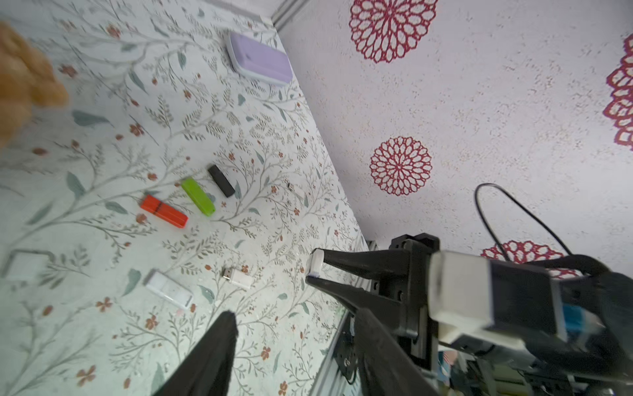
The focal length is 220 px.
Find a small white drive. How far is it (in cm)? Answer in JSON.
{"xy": [161, 285], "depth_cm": 25.8}
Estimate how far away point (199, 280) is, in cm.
29.4
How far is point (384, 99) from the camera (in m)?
0.645
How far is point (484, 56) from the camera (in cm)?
51.4
